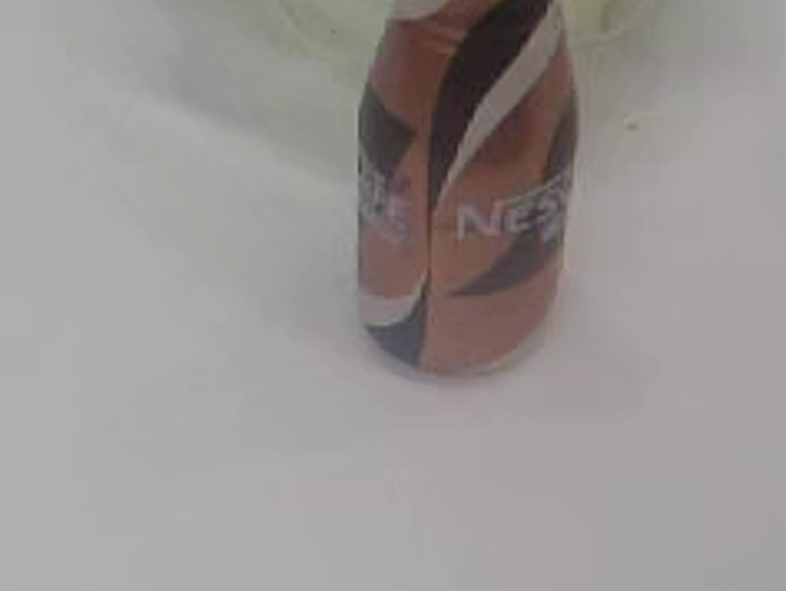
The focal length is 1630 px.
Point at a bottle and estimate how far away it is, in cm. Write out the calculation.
Location: (465, 111)
Opposite edges: (376, 58), (568, 58)
Size in the image = 568 - 376 = 192 px
Physical size ≈ 4.7 cm
Distance = focal length × physical size / size in the image = 1630 × 4.7 / 192 = 39.9 cm
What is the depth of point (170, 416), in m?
0.456
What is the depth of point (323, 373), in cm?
46.6
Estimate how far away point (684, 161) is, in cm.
51.9
